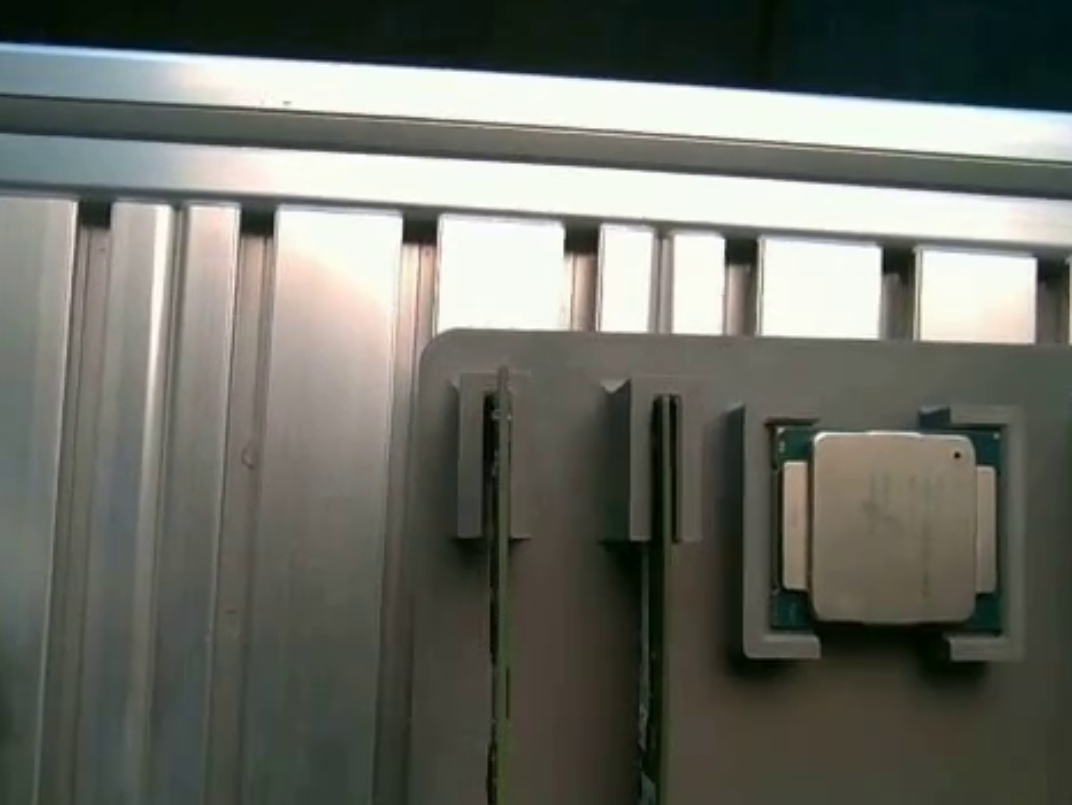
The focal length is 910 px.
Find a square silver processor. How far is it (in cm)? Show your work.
Pixel: (896, 495)
Edge pixels: (893, 433), (893, 624)
Span in pixels = 624 - 433 = 191 px
Real span ≈ 4.2 cm
Distance from the camera = focal length · real span / span in pixels = 910 · 4.2 / 191 = 20.0 cm
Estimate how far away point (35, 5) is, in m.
1.10
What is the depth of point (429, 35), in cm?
111.6
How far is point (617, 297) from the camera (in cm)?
22.3
